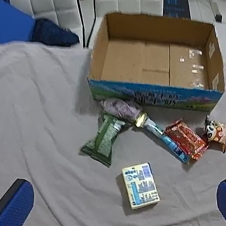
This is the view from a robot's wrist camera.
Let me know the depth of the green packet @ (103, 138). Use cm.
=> Roughly 49.0 centimeters
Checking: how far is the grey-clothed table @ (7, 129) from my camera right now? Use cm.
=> Roughly 53.2 centimeters
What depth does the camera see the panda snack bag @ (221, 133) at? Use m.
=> Roughly 0.490 meters
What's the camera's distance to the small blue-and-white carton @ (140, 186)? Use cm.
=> Roughly 43.9 centimeters
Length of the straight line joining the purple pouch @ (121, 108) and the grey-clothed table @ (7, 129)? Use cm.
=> Roughly 31.0 centimeters
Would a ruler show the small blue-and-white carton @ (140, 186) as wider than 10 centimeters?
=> No
